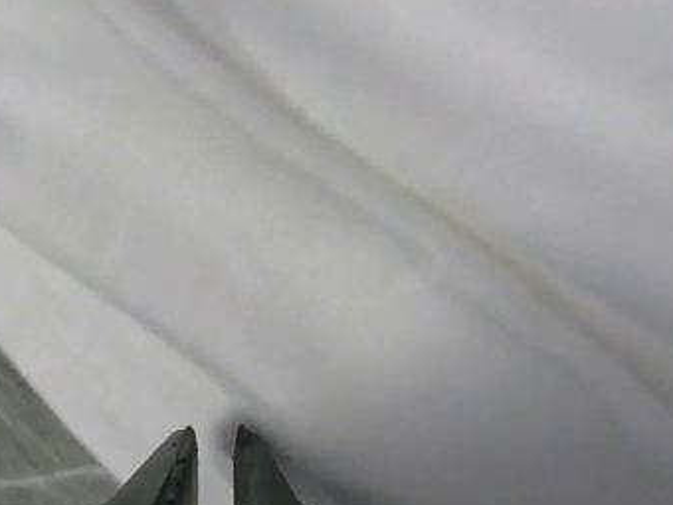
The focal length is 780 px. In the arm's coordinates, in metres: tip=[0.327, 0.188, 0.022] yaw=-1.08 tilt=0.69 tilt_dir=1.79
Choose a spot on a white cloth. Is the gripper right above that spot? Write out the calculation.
White cloth: at (456, 185)
Spot straight below the gripper: (241, 425)
Error right in the picture ≈ 0.033 m
Error up in the picture ≈ 0.062 m
Picture right, in the arm's axes = (cos(yaw), sin(yaw)) = (cos(-1.08), sin(-1.08)) = (0.471, -0.882)
Picture up, in the arm's axes = (-sin(yaw), cos(yaw)) = (0.882, 0.471)
Move = error right × picture right + error up × picture up = 0.033 × (0.471, -0.882) + 0.062 × (0.882, 0.471) = (0.070, 0.000) m
Goal = tip + move = (0.327, 0.188) + (0.070, 0.000) = (0.397, 0.188) m
Distance to move = √(0.070² + 0.000²) = 0.070 m
Lined up (within 0.02 m)? 0.070 ≥ 0.02, so no
